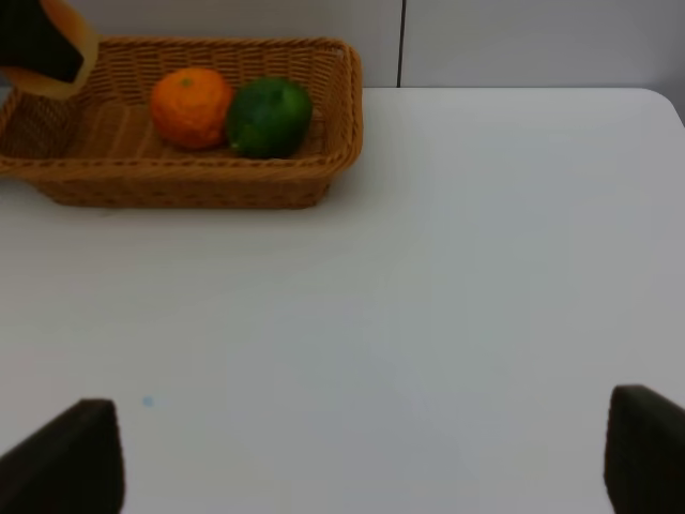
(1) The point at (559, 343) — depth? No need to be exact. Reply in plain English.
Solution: I'd say 46 cm.
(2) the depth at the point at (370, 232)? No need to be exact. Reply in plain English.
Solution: Around 53 cm.
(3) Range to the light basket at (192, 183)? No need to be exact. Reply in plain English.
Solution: It's about 51 cm away.
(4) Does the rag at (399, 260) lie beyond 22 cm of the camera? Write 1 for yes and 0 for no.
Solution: I can't see the rag here.
